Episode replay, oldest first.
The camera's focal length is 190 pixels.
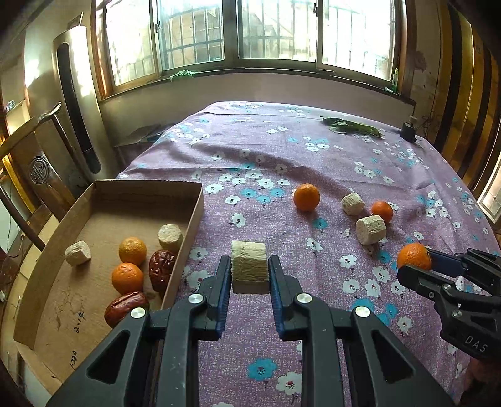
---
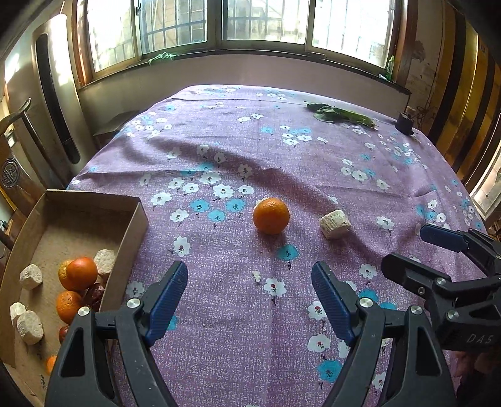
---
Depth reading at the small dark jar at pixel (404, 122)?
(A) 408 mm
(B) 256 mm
A
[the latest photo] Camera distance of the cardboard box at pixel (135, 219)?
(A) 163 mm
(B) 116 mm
A
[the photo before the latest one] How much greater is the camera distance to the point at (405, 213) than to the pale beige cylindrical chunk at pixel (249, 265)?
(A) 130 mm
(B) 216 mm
A
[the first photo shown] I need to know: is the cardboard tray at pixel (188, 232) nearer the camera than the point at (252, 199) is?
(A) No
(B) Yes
B
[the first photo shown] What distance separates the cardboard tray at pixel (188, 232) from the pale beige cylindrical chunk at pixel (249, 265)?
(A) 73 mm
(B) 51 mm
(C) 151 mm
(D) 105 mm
D
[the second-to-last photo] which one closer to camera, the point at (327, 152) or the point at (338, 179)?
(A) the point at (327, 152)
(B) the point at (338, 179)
B
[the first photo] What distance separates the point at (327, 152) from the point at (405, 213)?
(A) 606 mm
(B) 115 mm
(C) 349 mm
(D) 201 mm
D
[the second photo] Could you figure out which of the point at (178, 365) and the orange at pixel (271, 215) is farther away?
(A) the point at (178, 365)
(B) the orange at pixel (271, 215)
B
